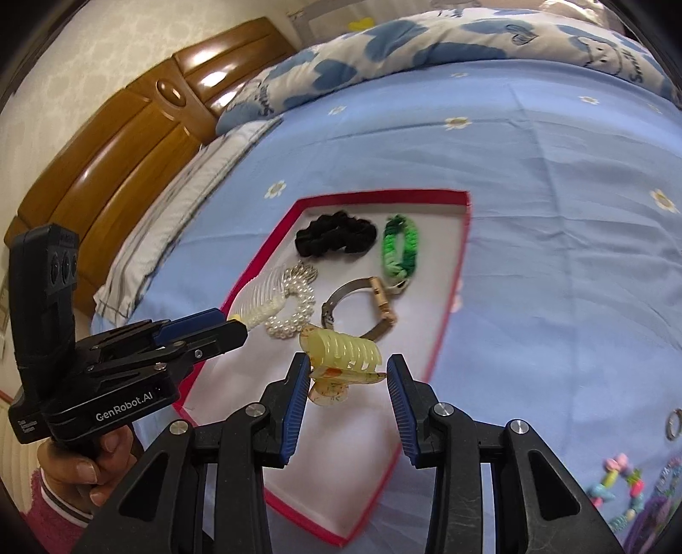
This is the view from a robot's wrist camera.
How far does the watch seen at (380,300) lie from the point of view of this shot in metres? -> 0.189 m
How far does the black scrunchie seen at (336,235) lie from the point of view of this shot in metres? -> 0.257 m
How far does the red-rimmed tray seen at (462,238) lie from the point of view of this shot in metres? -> 0.215 m
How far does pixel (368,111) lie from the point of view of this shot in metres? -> 0.464 m
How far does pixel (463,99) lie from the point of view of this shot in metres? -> 0.356 m
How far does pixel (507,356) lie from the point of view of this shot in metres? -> 0.149 m
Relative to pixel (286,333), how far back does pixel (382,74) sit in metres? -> 0.364 m
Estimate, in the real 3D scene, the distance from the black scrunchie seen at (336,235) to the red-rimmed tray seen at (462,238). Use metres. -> 0.121 m
